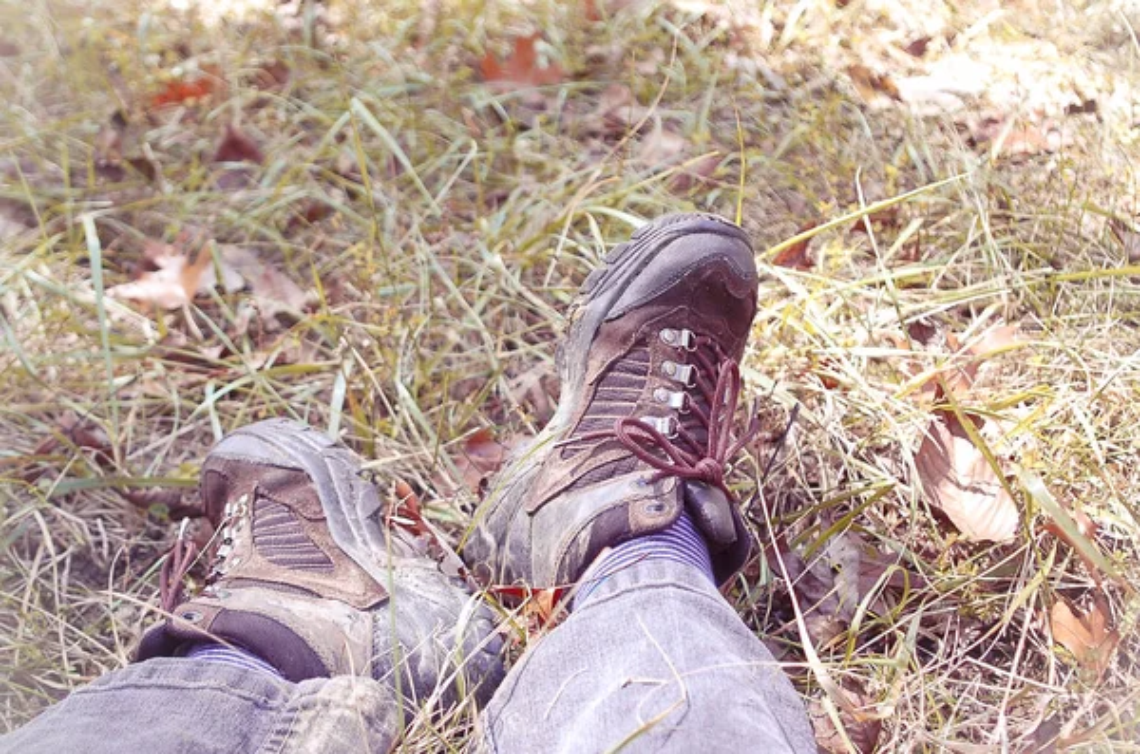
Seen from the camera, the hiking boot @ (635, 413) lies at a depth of ninety-one centimetres.
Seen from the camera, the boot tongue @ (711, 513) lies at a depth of eighty-three centimetres.
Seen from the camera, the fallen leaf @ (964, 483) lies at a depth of eighty-eight centimetres.
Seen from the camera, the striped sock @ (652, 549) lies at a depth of eighty-one centimetres.
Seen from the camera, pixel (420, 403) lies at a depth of ninety-nine centimetres.
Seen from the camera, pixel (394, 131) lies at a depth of one hundred sixteen centimetres.
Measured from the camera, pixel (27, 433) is ninety-eight centimetres away.
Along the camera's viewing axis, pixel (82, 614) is ninety-one centimetres out.
